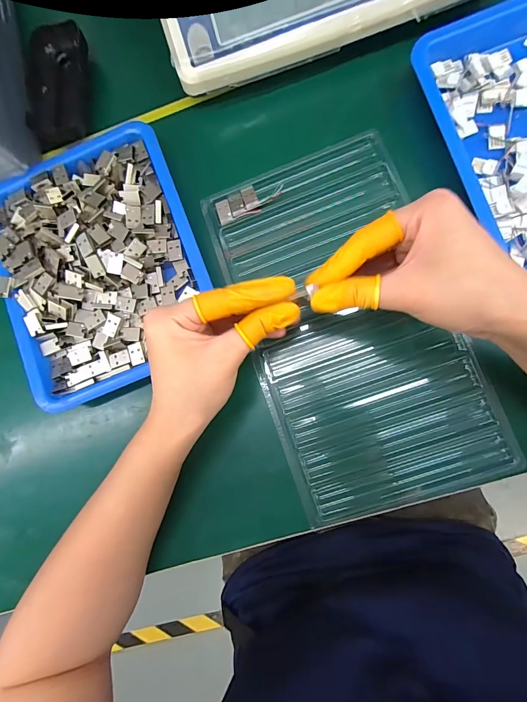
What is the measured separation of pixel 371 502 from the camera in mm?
259

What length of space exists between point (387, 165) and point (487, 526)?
43.0 centimetres

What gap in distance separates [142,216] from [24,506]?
27.7cm

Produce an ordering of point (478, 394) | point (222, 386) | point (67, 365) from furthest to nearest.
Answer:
point (67, 365), point (478, 394), point (222, 386)

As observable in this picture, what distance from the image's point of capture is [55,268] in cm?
28.3

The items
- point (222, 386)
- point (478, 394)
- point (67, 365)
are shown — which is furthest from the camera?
point (67, 365)

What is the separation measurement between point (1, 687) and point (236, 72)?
18.70 inches

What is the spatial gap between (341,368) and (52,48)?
0.413 meters

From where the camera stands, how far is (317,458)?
265mm

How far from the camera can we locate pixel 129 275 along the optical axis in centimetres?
28.3

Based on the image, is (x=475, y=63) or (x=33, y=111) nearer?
(x=475, y=63)

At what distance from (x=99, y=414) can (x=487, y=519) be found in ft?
1.521

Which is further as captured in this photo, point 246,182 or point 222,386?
point 246,182

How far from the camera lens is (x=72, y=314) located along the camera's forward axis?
11.13 inches

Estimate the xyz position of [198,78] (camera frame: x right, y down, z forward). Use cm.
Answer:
(-5.4, -22.9, 27.9)

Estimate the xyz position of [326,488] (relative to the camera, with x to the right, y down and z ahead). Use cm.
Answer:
(5.0, 10.8, 26.0)

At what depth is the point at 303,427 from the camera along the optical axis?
0.884 ft

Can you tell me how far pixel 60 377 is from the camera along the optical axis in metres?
0.280

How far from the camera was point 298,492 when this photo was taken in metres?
0.265

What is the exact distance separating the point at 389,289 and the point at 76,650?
312 millimetres

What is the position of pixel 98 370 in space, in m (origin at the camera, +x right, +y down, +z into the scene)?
(-0.139, 0.016, 0.279)

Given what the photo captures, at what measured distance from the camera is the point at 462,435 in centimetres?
25.4
